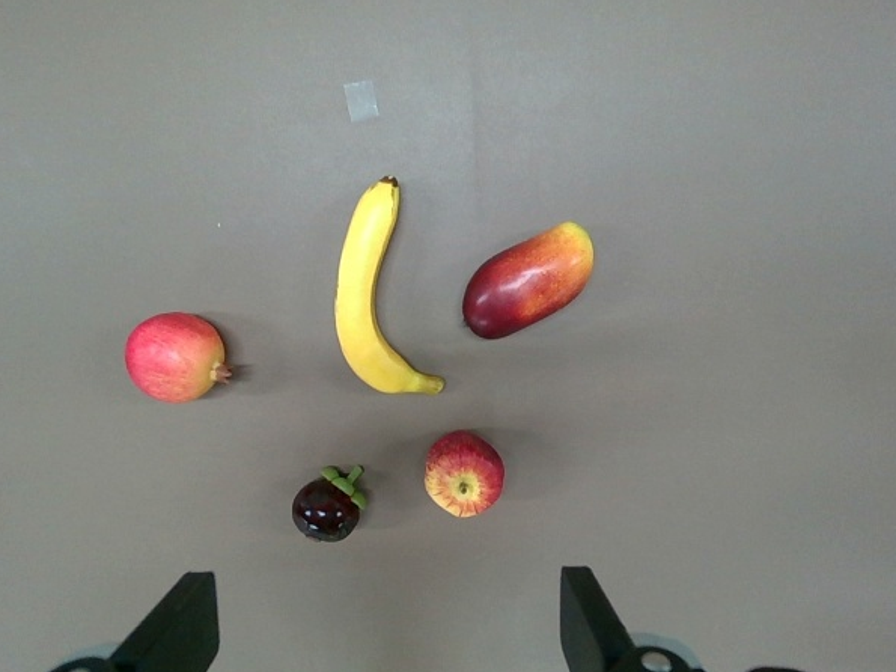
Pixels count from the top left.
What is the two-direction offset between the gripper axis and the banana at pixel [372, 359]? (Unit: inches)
Left by 1.5 in; up by 1.4 in
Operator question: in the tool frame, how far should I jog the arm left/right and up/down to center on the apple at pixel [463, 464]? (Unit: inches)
Right by 1.5 in; down by 2.2 in
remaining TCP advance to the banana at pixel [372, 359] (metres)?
0.343 m
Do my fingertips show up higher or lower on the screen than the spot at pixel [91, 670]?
Higher
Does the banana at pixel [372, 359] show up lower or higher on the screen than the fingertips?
Higher
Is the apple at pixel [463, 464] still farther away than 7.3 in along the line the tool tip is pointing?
Yes
